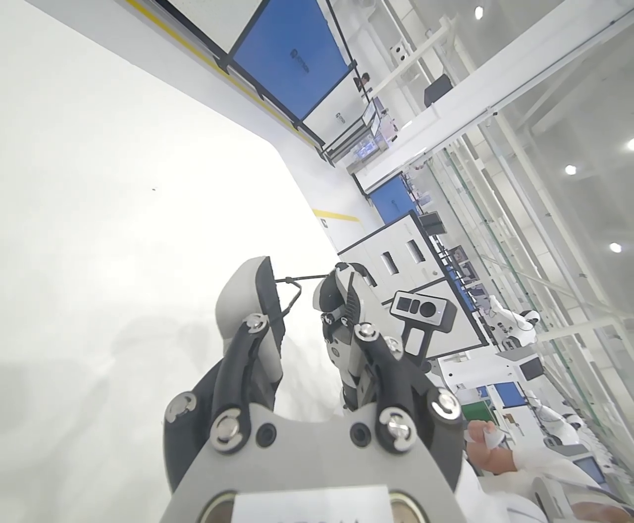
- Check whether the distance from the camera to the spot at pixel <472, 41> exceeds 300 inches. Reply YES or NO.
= NO
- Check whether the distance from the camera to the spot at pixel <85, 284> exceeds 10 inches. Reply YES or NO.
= NO
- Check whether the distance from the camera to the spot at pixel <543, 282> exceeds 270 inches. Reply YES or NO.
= NO
